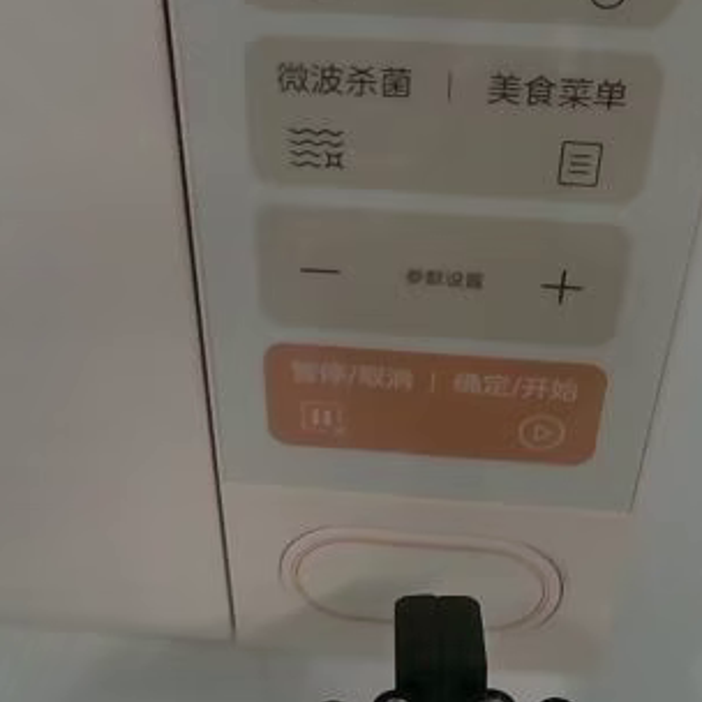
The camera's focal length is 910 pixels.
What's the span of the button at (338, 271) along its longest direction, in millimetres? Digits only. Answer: 58
